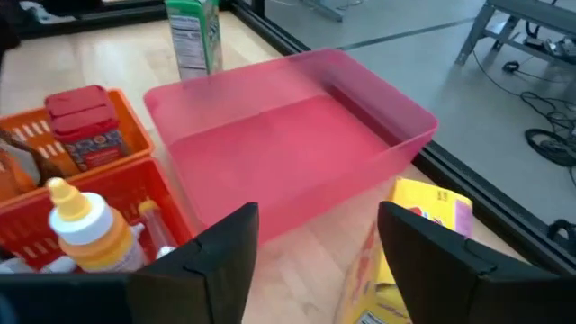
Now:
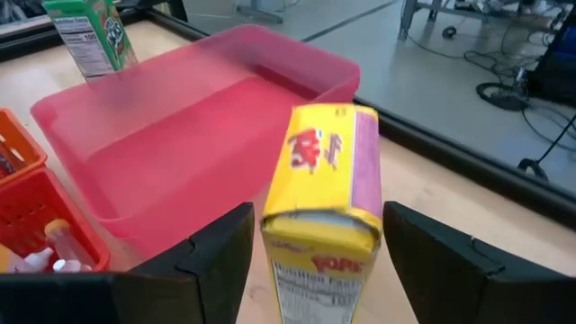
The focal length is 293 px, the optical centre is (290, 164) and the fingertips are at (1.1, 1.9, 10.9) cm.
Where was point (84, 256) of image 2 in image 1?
[170, 240]
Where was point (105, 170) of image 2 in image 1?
[189, 157]
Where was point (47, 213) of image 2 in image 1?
[143, 194]
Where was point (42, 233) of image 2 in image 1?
[137, 209]
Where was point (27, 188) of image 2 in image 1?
[136, 172]
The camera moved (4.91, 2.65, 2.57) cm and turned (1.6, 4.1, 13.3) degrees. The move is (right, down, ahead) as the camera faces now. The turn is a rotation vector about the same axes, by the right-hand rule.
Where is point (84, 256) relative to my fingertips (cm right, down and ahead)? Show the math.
Same point in image 1: (170, 240)
Lens distortion: small
Without the rotation = (170, 240) rotated by (-1.6, -4.1, -13.3) degrees = (167, 280)
Shift in x = 167 - 84 = 83 px
Pixels from centre = 167 - 290 = -123 px
Depth = (focal length * move right - pixels from centre * move ahead) / shift = (293 * 4.91 - (-123) * 2.57) / 83 = (1438.63 - (-316.11)) / 83 = 1754.74 / 83 = 21.1 cm
Right of the camera ≈ -15.0 cm
Down from the camera ≈ 6.8 cm
Offset = (right, down, depth) - fingertips = (-15.0, 6.8, 21.1) - (1.1, 1.9, 10.9) = (-16.1, 4.9, 10.2) cm
Would closing now pinch that exact spot? no
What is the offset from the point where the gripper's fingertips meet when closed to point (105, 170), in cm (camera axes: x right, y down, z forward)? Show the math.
Same point in image 1: (189, 157)
Lens distortion: small
Without the rotation = (189, 157) rotated by (-1.6, -4.1, -13.3) degrees = (167, 192)
Shift in x = 167 - 105 = 62 px
Pixels from centre = 167 - 290 = -123 px
Depth = (focal length * move right - pixels from centre * move ahead) / shift = (293 * 4.91 - (-123) * 2.57) / 62 = (1438.63 - (-316.11)) / 62 = 1754.74 / 62 = 28.3 cm
Right of the camera ≈ -18.0 cm
Down from the camera ≈ 0.6 cm
Offset = (right, down, depth) - fingertips = (-18.0, 0.6, 28.3) - (1.1, 1.9, 10.9) = (-19.1, -1.3, 17.4) cm
Would closing now pinch that exact spot? no
